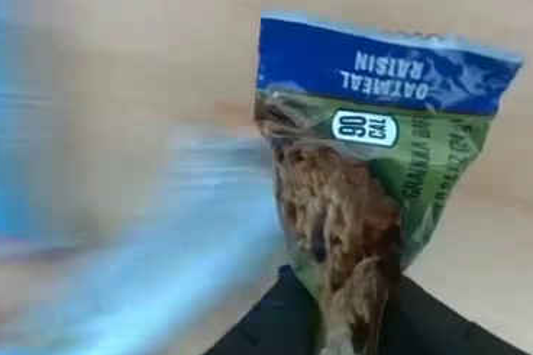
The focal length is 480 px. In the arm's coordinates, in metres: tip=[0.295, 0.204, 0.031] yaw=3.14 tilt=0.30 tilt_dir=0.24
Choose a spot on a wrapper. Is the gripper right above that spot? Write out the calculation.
Wrapper: at (380, 102)
Going straight down, the gripper lands at: (350, 293)
Gap right in the picture ≈ 0.005 m
Gap up in the picture ≈ 0.046 m
Picture right, in the arm's axes = (cos(yaw), sin(yaw)) = (cos(3.14), sin(3.14)) = (-1.000, 0.002)
Picture up, in the arm's axes = (-sin(yaw), cos(yaw)) = (-0.002, -1.000)
Move = gap right · picture right + gap up · picture up = 0.005 · (-1.000, 0.002) + 0.046 · (-0.002, -1.000) = (-0.005, -0.046) m
Goal = tip + move = (0.295, 0.204) + (-0.005, -0.046) = (0.290, 0.158) m
Distance to move = √((-0.005)² + (-0.046)²) = 0.046 m
Lined up (within 0.02 m)? 0.046 ≥ 0.02, so no
